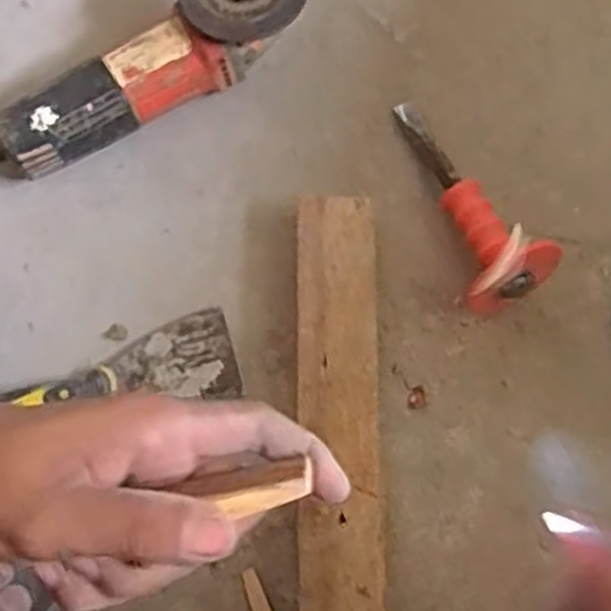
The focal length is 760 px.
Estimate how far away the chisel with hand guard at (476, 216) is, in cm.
59.3
